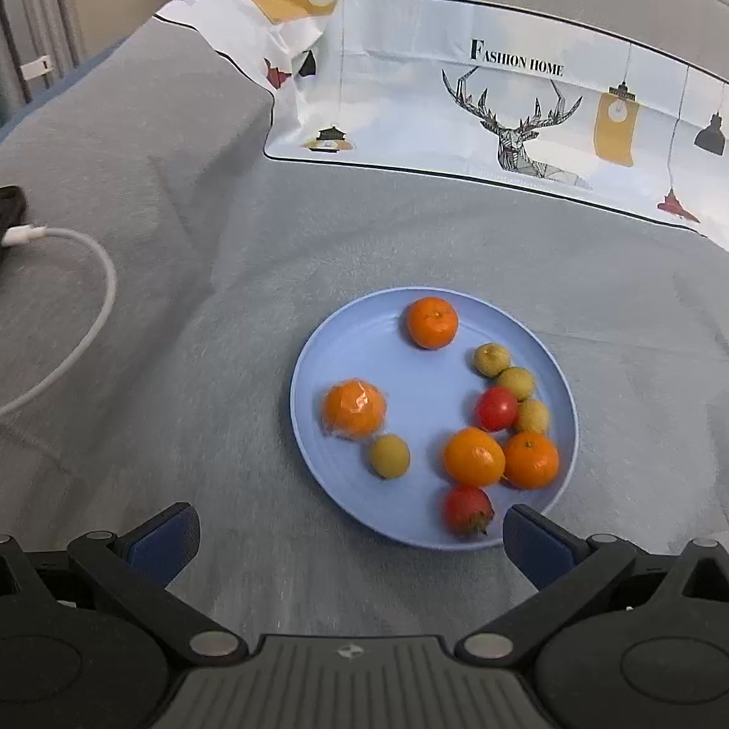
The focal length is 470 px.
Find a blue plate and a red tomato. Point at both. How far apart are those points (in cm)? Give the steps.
Blue plate: at (432, 390), depth ≈ 32.8 cm
Red tomato: at (495, 413), depth ≈ 30.1 cm
Offset across the image ≈ 4.1 cm
Depth offset = 32.8 − 30.1 = 2.7 cm
Distance = √(offset across the image² + depth offset²) = √(4.1² + 2.7²) = 4.9 cm
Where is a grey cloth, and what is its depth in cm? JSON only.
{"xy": [711, 376], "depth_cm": 35.9}
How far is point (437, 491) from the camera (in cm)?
28.9
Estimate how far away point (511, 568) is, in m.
0.27
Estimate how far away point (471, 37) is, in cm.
44.7
